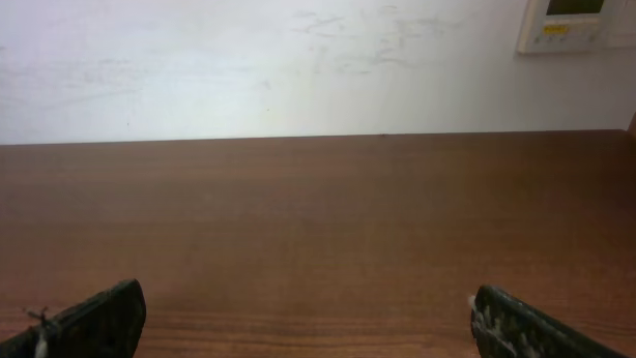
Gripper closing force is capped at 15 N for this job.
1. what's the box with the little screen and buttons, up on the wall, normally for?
It looks like a wall control panel, normally used to adjust or monitor something like heating or cooling.
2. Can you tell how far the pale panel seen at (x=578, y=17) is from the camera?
~0.522m
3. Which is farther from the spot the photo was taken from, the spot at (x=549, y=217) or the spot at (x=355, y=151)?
the spot at (x=355, y=151)
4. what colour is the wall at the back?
The wall is white with some greyish scuff marks.
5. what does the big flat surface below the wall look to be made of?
It looks like wood or a wood-grain laminate.
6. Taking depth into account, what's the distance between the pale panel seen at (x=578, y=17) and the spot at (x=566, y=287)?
~0.444m
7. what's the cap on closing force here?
The closing force is capped at 15 N.
